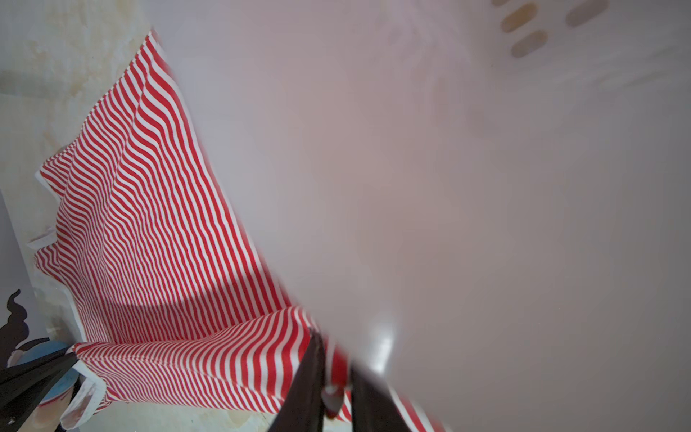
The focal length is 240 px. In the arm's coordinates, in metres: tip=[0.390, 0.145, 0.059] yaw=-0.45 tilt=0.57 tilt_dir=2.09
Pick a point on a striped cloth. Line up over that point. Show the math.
Striped cloth: pixel (198, 332)
Going straight down, the gripper lands at: (380, 291)
Error right in the picture ≈ -0.170 m
Error up in the picture ≈ -0.076 m
Picture right, in the arm's axes = (cos(yaw), sin(yaw)) = (cos(-0.45), sin(-0.45)) = (0.900, -0.435)
Picture up, in the arm's axes = (-sin(yaw), cos(yaw)) = (0.435, 0.900)
Move = error right × picture right + error up × picture up = -0.170 × (0.900, -0.435) + (-0.076) × (0.435, 0.900) = (-0.186, 0.006) m
Goal = tip + move = (0.390, 0.145) + (-0.186, 0.006) = (0.204, 0.151) m
Length of the move = √((-0.186)² + 0.006²) = 0.186 m
Already lined up (within 0.02 m)? 0.186 ≥ 0.02, so no
